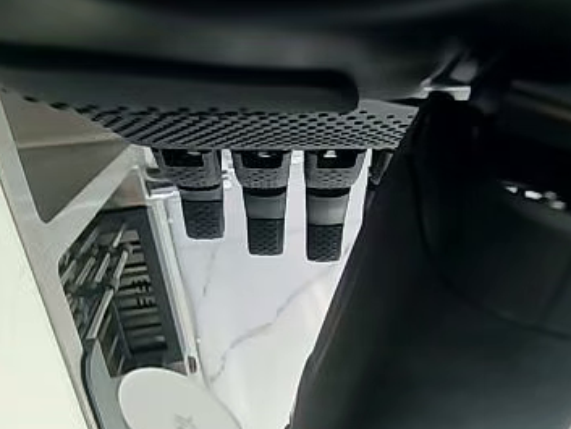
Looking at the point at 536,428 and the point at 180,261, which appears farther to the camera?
the point at 180,261

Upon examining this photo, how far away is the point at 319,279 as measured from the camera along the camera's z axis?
0.809m

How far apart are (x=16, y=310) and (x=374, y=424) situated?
0.201 metres

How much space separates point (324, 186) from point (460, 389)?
0.349 ft

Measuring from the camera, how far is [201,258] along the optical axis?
2.505 feet

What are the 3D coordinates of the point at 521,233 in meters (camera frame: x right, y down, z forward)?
(0.024, 0.002, 0.049)

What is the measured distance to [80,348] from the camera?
275 mm

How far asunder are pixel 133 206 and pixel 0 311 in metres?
0.361

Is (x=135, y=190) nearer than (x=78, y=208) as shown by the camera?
No

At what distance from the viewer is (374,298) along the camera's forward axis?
0.200ft

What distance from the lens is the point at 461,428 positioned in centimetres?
6.0

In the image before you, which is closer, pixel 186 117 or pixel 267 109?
pixel 267 109

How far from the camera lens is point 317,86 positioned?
0.060 m

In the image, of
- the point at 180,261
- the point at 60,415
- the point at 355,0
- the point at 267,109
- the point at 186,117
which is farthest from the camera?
the point at 180,261

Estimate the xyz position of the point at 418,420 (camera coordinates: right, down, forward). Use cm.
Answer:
(1.7, 2.6, 6.1)

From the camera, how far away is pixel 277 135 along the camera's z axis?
0.108 m

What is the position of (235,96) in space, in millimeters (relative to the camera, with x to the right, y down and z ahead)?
(-6, -15, 64)

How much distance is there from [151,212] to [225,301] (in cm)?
27.2

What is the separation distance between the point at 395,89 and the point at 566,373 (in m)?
0.039

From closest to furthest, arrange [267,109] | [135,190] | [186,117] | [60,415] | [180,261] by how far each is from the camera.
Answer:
[267,109], [186,117], [60,415], [135,190], [180,261]

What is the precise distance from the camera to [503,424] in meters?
0.058

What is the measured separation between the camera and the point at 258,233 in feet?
0.633
